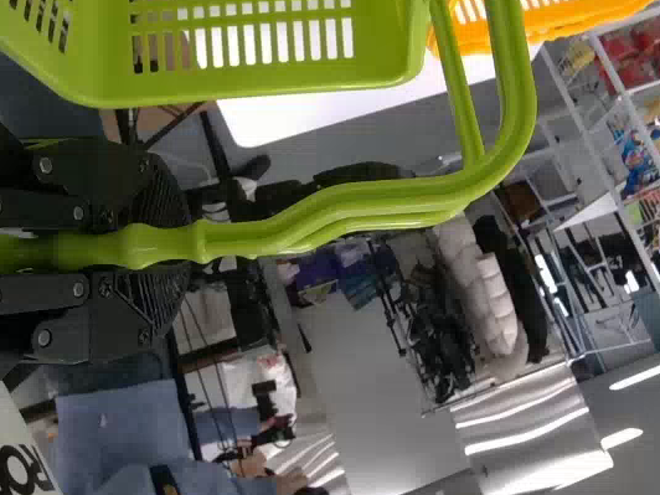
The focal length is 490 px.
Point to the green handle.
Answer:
[387, 194]

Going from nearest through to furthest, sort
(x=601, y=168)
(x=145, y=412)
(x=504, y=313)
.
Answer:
(x=145, y=412) < (x=601, y=168) < (x=504, y=313)

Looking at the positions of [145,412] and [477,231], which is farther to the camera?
[477,231]

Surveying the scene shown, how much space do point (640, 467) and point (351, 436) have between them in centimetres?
255.3

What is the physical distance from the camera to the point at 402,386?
475.4 centimetres

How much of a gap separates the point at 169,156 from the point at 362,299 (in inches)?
103.32

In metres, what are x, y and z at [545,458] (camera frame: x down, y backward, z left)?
(1.570, -3.512, -1.599)

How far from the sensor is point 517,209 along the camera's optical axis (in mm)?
3814

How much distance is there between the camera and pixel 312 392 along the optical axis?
3.738m

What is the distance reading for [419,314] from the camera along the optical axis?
3.233 metres

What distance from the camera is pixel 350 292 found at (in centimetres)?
440.4

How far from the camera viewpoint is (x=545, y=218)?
367.5 cm

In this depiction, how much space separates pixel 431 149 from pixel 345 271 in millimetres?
1597

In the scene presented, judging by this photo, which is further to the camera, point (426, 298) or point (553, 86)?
point (426, 298)

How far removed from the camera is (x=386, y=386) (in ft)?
15.673

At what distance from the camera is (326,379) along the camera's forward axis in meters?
4.876

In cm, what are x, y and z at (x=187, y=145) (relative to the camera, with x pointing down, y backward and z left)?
(-44.3, -215.5, 61.6)

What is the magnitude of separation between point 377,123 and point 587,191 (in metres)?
1.363
